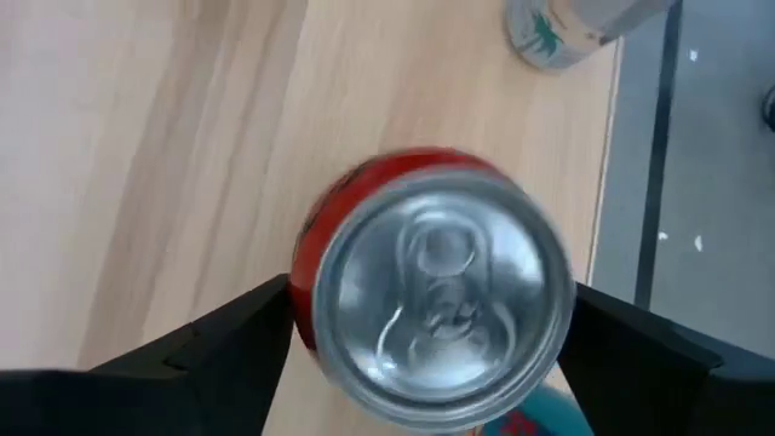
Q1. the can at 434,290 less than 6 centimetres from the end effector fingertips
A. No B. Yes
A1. B

